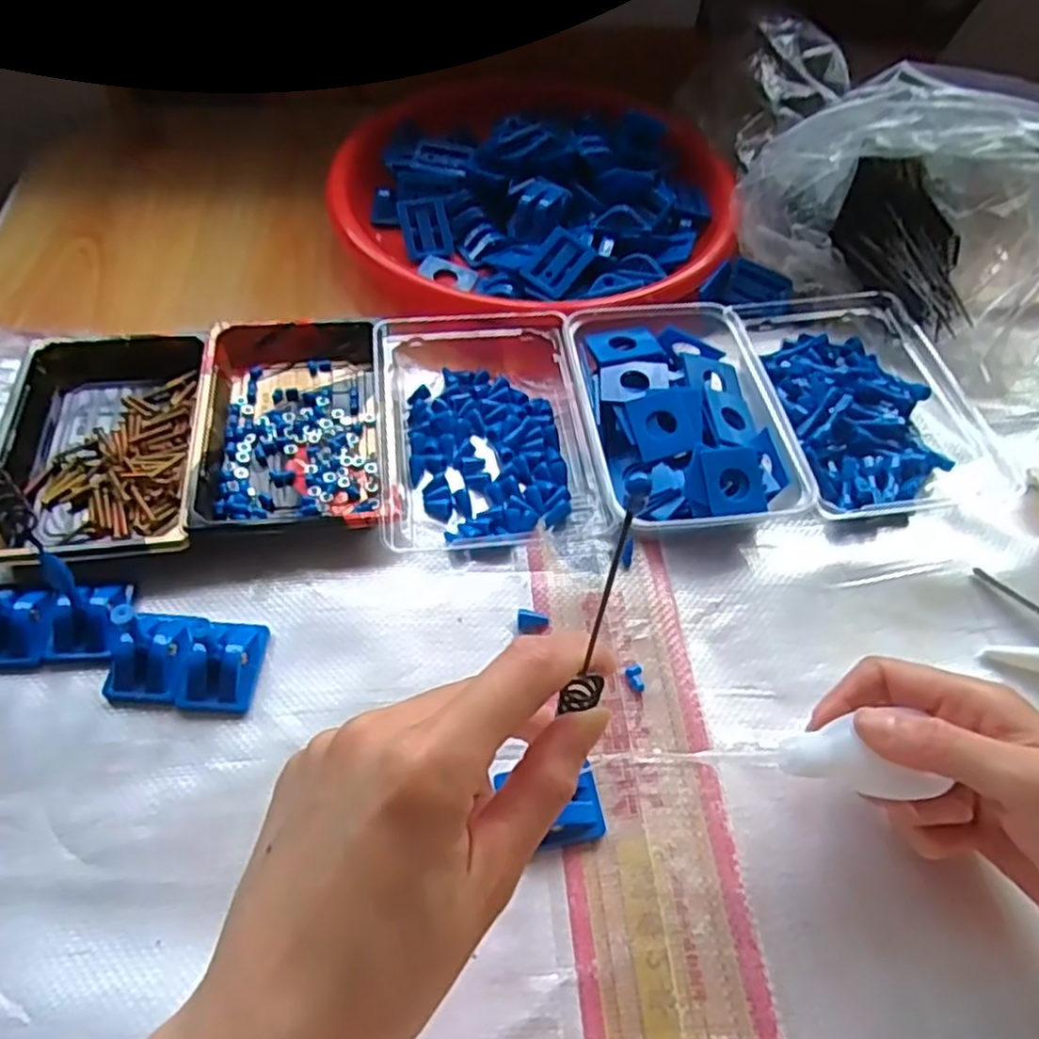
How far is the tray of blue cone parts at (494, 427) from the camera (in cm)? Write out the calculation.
Endpoints: (495, 316), (494, 548)
Physical span ≈ 13.8 cm
Span in pixels = sqrt((495 - 494)^2 + (548 - 316)^2) = 232 px
Focal length ≈ 740 px
Depth = focal length * physical span / span in pixels = 740 * 13.8 / 232 = 44.0 cm
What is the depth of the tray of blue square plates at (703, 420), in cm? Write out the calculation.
Endpoints: (657, 306), (711, 530)
Physical span ≈ 13.6 cm
Span in pixels = sqrt((711 - 657)^2 + (530 - 306)^2) = 230 px
Depth = focal length * physical span / span in pixels = 740 * 13.6 / 230 = 43.8 cm
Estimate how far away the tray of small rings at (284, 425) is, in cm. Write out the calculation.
Endpoints: (284, 323), (284, 525)
Physical span ≈ 11.8 cm
Span in pixels = 525 - 323 = 202 px
Depth = focal length * physical span / span in pixels = 740 * 11.8 / 202 = 43.2 cm
